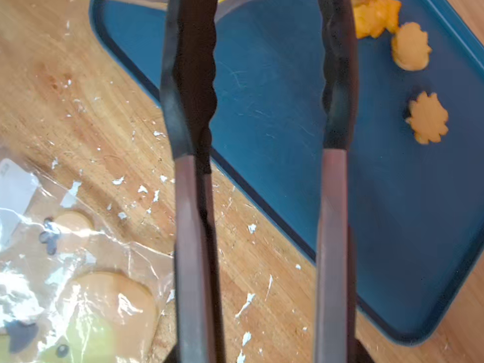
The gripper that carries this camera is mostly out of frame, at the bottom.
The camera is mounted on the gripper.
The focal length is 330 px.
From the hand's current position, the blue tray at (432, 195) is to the right.
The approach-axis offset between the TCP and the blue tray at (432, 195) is 214 millimeters.
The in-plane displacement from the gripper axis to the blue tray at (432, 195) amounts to 155 millimeters right and 76 millimeters down.
